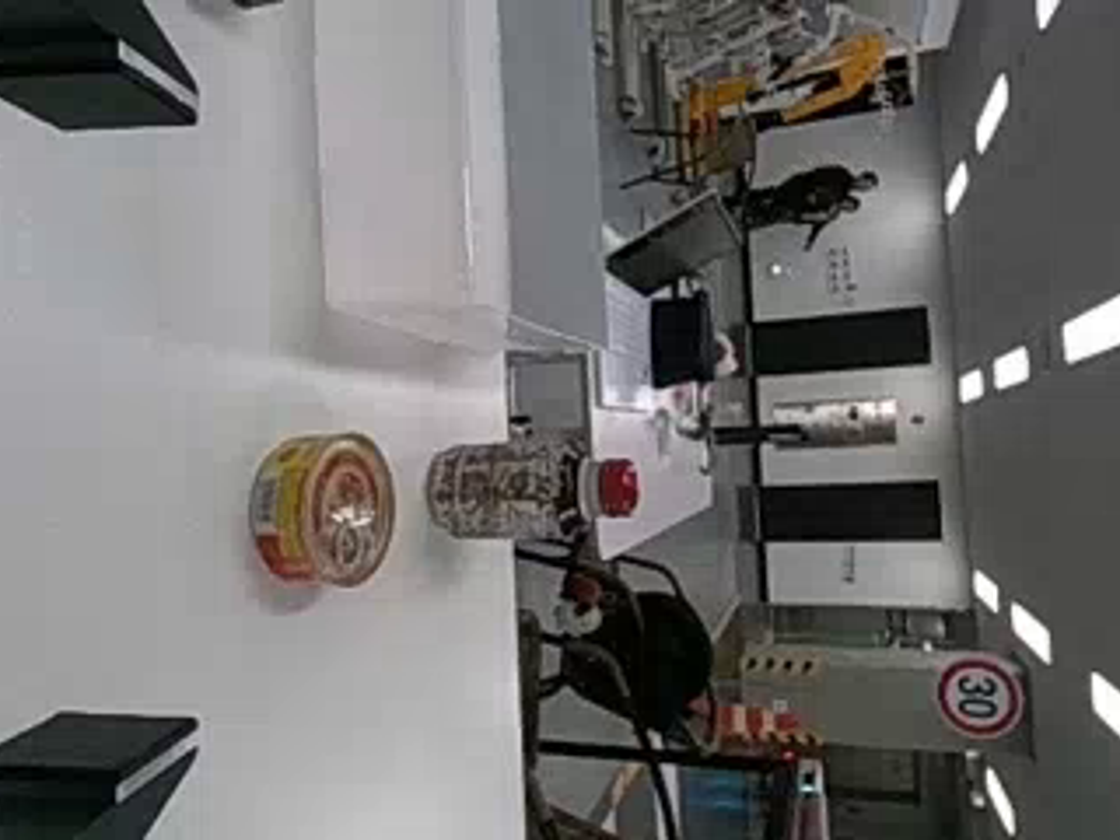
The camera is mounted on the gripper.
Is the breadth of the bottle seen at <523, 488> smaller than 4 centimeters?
no

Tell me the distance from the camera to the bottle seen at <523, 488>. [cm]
49 centimeters

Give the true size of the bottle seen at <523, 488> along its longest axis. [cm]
14 centimeters

